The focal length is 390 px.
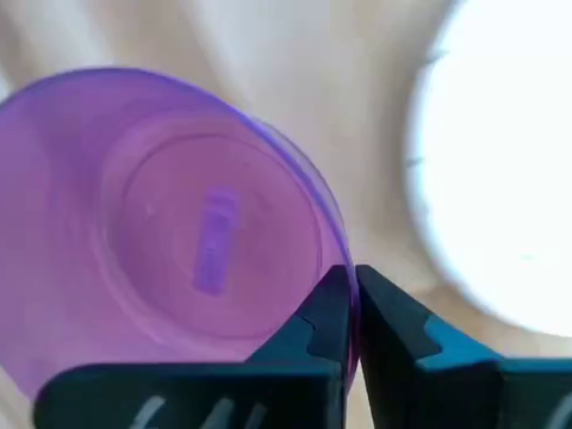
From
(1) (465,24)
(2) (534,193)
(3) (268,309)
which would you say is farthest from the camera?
(2) (534,193)

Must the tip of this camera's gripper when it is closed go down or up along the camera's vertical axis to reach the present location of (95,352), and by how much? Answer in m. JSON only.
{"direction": "down", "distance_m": 0.028}

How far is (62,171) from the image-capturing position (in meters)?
0.128

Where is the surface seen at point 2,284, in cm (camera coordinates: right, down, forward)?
(-9.0, 2.2, 12.9)

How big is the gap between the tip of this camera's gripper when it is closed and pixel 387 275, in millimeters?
104

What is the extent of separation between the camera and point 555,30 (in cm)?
17.5

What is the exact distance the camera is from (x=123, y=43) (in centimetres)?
18.1

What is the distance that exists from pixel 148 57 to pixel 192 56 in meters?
0.020

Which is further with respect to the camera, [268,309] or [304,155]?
[304,155]

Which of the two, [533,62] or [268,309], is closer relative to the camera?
[268,309]

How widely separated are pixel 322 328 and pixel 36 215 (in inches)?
4.23

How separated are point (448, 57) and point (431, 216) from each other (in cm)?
7.7

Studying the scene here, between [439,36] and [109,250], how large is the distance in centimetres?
17.0

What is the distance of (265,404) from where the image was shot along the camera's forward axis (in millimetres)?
36

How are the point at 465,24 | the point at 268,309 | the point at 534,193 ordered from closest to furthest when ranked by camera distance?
1. the point at 268,309
2. the point at 465,24
3. the point at 534,193

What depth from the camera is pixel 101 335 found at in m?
0.137

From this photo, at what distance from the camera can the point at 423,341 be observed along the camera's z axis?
0.205ft

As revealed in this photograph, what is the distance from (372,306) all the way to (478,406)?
42 mm

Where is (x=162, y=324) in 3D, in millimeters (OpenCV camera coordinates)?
(-44, 40, 143)

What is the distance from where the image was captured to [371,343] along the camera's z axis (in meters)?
0.081

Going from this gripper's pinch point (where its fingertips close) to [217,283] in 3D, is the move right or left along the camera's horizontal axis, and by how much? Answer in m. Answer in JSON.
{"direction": "left", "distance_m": 0.043}

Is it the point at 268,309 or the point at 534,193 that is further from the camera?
the point at 534,193

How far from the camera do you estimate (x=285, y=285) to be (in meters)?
0.139

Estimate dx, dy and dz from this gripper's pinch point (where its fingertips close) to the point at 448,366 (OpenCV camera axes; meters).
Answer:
(0.005, 0.003, -0.054)

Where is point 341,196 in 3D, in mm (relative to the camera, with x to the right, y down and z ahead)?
(28, -9, 195)

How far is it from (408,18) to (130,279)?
0.542ft

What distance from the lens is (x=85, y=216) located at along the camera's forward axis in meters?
0.135
